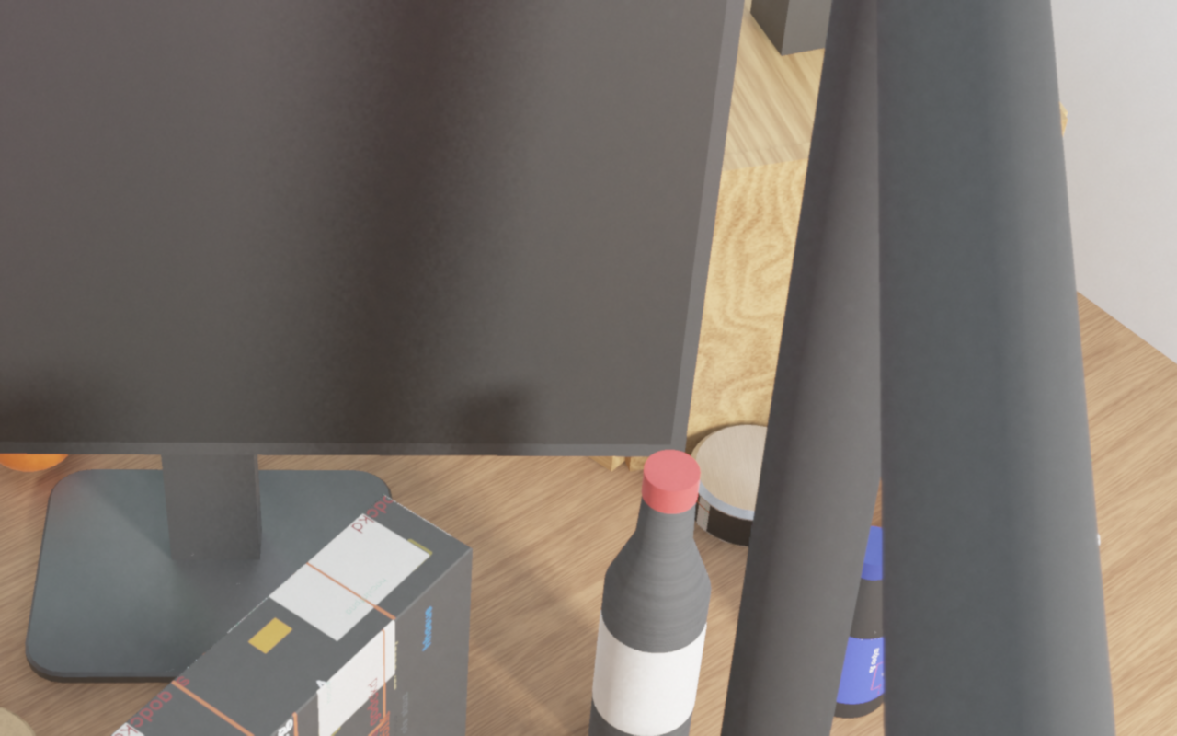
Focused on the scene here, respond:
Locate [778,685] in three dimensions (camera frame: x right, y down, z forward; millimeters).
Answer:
(89, 149, 1051)

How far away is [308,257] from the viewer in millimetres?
1223

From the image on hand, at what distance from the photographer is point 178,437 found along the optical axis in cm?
131.5

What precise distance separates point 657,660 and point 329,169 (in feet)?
1.066

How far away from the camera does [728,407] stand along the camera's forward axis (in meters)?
1.483

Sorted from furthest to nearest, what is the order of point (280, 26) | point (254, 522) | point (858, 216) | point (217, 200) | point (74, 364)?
point (254, 522)
point (74, 364)
point (217, 200)
point (280, 26)
point (858, 216)

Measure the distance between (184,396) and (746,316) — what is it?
36.3 cm

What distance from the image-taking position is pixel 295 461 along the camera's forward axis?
1.485 metres

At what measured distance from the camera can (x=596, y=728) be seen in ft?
4.314

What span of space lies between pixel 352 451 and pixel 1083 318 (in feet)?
1.947

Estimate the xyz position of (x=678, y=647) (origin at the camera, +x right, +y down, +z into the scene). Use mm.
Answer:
(50, 155, 1241)

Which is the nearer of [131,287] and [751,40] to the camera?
[131,287]

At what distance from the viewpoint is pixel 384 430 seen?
1.320m

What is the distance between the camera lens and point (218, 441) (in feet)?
4.327

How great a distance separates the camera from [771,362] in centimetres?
146.5

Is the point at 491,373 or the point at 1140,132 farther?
the point at 1140,132

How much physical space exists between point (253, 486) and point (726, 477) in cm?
30.7
